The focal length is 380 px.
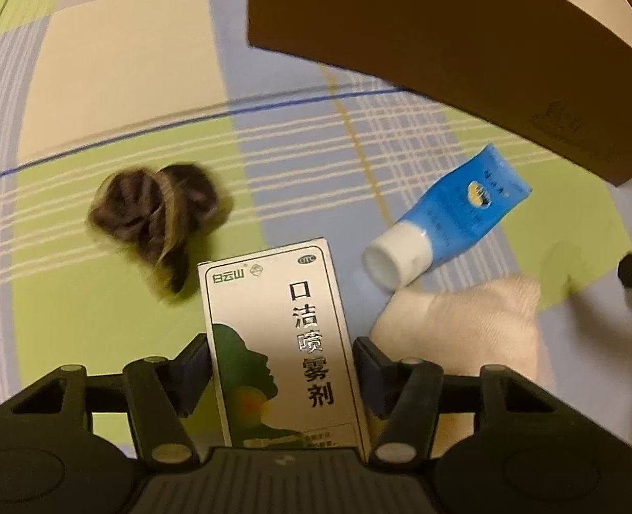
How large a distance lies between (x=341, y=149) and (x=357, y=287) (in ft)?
0.277

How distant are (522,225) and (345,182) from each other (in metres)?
0.124

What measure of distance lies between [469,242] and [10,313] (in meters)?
0.261

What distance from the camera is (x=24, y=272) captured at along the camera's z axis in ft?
0.550

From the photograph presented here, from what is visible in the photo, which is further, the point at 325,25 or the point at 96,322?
the point at 325,25

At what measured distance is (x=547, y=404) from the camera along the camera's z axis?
0.236 ft

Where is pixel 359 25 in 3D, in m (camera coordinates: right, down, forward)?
(0.030, -0.143, 0.207)

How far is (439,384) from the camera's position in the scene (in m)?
0.089

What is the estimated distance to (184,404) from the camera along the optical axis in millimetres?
102

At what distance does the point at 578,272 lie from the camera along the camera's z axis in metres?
0.225

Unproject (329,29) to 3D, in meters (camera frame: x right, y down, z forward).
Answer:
(0.011, -0.145, 0.214)

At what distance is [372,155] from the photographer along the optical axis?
0.742 ft

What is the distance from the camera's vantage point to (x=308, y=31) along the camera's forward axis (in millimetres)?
219

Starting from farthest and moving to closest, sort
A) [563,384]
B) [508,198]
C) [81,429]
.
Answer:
[508,198], [563,384], [81,429]

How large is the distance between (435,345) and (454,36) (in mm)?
178

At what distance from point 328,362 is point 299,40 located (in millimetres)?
205

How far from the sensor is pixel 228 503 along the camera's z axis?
4.8 cm

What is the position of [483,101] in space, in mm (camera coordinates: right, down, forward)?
(121, -109, 238)

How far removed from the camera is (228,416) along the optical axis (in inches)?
5.02

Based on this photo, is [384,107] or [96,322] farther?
[384,107]

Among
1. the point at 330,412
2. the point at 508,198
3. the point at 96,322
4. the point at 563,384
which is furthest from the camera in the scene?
the point at 508,198

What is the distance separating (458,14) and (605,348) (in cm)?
23.9
